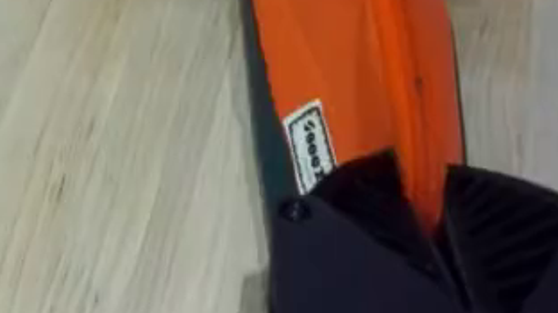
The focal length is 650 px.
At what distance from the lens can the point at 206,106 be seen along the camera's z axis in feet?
0.969

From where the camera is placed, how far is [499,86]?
1.001 ft

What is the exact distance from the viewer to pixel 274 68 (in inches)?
8.97

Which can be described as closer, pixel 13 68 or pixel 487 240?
pixel 487 240

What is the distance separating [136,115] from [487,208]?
0.172 m

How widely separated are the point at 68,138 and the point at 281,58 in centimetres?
11.6

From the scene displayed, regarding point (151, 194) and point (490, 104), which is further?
point (490, 104)

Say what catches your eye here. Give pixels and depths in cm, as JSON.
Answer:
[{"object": "bag", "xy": [355, 0], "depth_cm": 19.8}]

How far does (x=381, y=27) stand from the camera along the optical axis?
0.192 m

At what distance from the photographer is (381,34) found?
0.192 meters

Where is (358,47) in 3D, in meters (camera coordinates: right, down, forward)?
(0.024, -0.033, 0.198)

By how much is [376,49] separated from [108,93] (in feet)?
0.487

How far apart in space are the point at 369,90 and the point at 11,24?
19.7cm

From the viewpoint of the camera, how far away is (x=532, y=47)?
1.032 ft

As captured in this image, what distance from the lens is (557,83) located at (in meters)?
0.307

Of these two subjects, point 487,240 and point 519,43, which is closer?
point 487,240

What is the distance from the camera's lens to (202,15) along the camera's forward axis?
0.314 metres

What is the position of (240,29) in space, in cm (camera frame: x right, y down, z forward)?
(-1.9, -6.1, 31.2)
